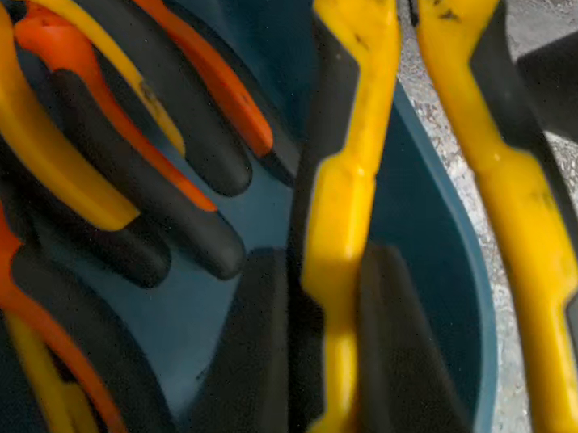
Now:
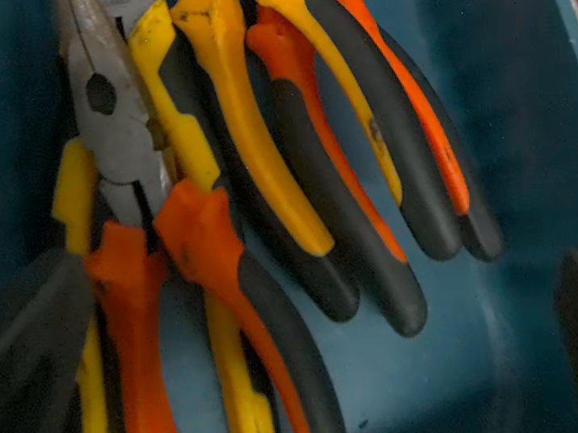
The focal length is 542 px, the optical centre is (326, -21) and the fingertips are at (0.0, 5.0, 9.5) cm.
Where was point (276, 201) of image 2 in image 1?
[62, 189]
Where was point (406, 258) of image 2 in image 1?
[214, 206]
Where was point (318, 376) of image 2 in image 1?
[123, 350]
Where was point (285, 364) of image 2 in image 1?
[80, 348]
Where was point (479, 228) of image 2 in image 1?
[285, 158]
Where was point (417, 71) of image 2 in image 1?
[205, 28]
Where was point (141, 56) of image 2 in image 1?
out of view
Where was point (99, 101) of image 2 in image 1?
out of view
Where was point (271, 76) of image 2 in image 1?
[50, 69]
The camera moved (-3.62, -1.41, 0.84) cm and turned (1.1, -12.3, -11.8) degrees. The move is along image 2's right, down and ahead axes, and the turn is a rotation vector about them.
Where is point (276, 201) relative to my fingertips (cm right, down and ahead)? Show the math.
Match in image 1: (62, 189)
Lens distortion: small
With the camera's turn undone = (62, 189) rotated by (-1.1, 12.3, 11.8) degrees = (158, 140)
Parallax in x = 158 - 276 = -118 px
Pixels from centre = 158 - 326 = -168 px
Depth = (focal length * move right - pixels from centre * move ahead) / parallax = (542 * (-3.62) - (-168) * 0.84) / (-118) = (-1962.04 - (-141.12)) / (-118) = -1820.92 / (-118) = 15.4 cm
Right of the camera ~ -1.4 cm
Down from the camera ~ 5.9 cm
Offset = (right, down, depth) - fingertips = (-1.4, 5.9, 15.4) - (0.0, 5.0, 9.5) = (-1.4, 0.9, 5.9) cm
Between the fingers? no
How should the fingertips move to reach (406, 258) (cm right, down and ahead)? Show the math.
Match in image 1: (214, 206)
Lens distortion: small
With the camera's turn undone = (214, 206) rotated by (-1.1, 12.3, 11.8) degrees = (287, 196)
Parallax in x = 287 - 406 = -119 px
Pixels from centre = 287 - 326 = -39 px
Depth = (focal length * move right - pixels from centre * move ahead) / parallax = (542 * (-3.62) - (-39) * 0.84) / (-119) = (-1962.04 - (-32.76)) / (-119) = -1929.28 / (-119) = 16.2 cm
Right of the camera ~ 2.4 cm
Down from the camera ~ 7.8 cm
Offset = (right, down, depth) - fingertips = (2.4, 7.8, 16.2) - (0.0, 5.0, 9.5) = (2.4, 2.8, 6.7) cm
Between the fingers? no
